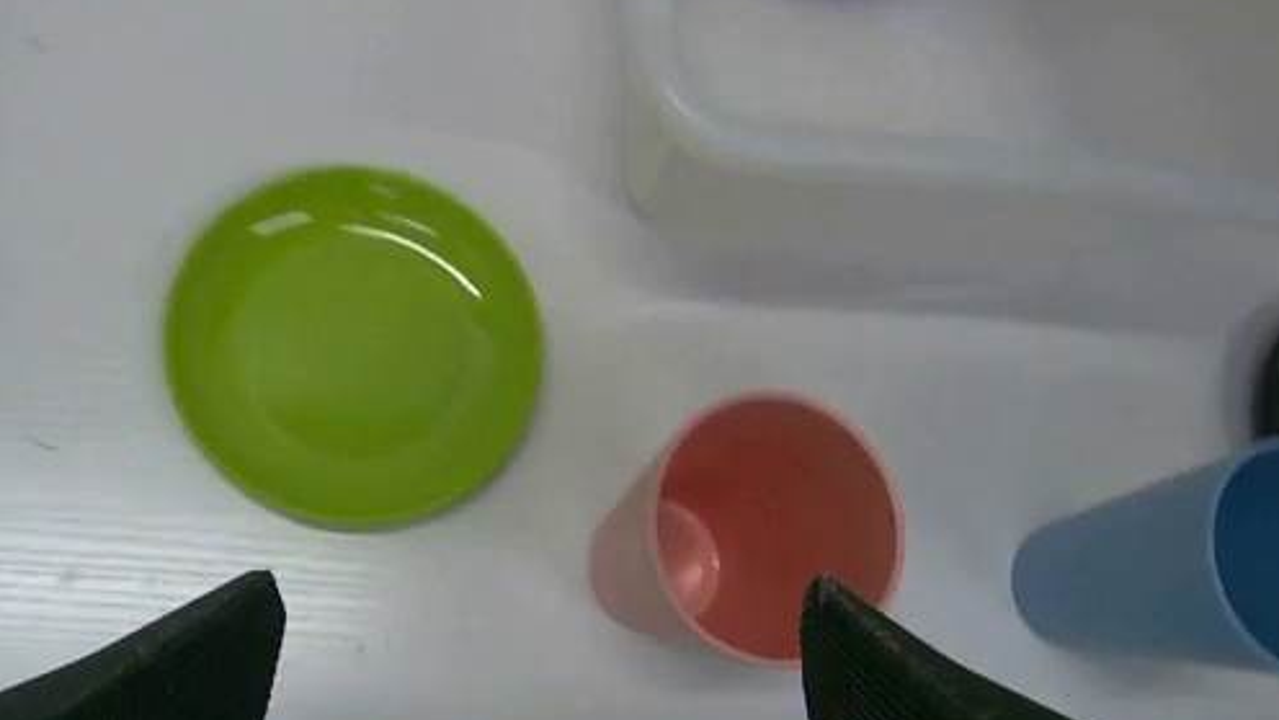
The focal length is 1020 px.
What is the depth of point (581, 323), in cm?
44.9
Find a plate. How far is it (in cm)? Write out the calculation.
Pixel: (354, 349)
Endpoints: (166, 348), (542, 348)
Apparent size = 542 - 166 = 376 px
Actual size ≈ 15.0 cm
Depth = focal length · actual size / apparent size = 1020 · 15.0 / 376 = 40.7 cm
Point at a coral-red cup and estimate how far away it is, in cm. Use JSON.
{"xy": [767, 494], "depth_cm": 37.7}
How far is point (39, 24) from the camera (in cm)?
41.7
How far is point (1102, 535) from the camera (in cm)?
41.3
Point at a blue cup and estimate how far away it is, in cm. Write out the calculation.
Pixel: (1254, 558)
Endpoints: (1198, 658), (1221, 460)
Apparent size = √((1221 - 1198)² + (658 - 460)²) = 199 px
Actual size ≈ 7.4 cm
Depth = focal length · actual size / apparent size = 1020 · 7.4 / 199 = 37.9 cm
